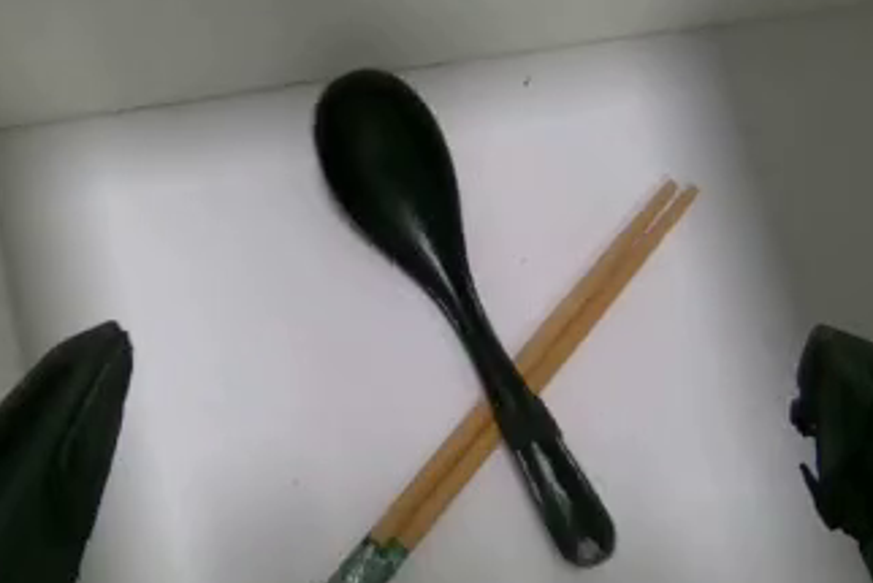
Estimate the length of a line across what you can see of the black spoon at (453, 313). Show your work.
Actual size ≈ 16.2 cm
Edges: (349, 77), (553, 541)
Size in the image = √((553 - 349)² + (541 - 77)²) = 507 px
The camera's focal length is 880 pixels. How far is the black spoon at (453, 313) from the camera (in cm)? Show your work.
Depth = focal length · actual size / size in the image = 880 · 16.2 / 507 = 28.1 cm
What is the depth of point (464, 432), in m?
0.28
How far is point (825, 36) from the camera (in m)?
0.31
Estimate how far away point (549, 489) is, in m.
0.28
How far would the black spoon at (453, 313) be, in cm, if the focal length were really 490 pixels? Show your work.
Depth = focal length · actual size / size in the image = 490 · 16.2 / 507 = 15.7 cm
